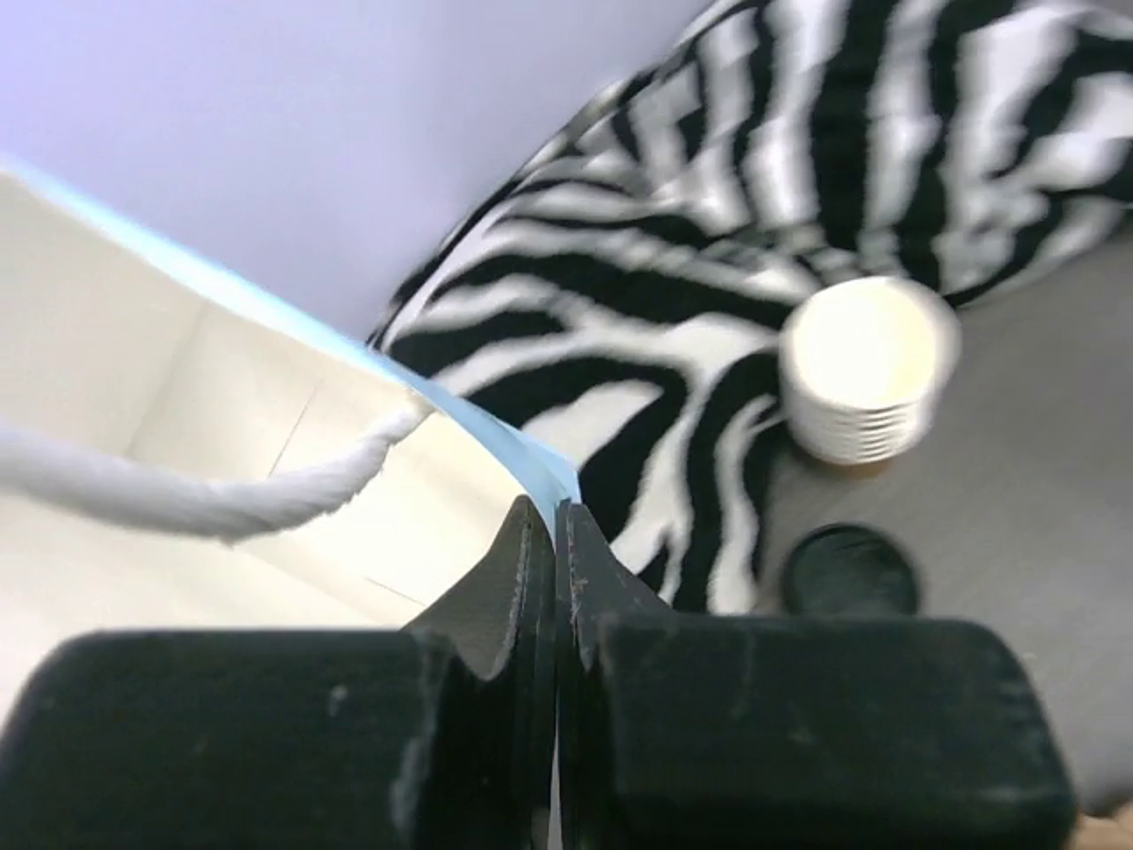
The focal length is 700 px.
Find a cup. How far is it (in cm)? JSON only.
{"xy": [868, 349], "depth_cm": 41.6}
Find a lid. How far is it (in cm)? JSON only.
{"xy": [843, 571], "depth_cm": 44.8}
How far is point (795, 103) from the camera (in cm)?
50.3
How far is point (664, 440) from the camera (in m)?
0.495
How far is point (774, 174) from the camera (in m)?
0.485
